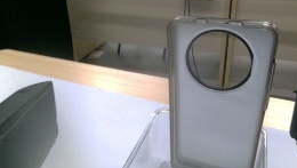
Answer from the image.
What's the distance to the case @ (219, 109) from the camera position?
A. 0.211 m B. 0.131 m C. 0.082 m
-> A
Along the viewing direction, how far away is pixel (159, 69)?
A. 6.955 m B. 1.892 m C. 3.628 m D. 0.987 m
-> B
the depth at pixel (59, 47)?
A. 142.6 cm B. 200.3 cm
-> A
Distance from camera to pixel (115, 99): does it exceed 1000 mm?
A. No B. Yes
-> A
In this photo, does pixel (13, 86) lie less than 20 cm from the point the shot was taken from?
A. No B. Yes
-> A
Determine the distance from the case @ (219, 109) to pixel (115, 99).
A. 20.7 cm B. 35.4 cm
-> A
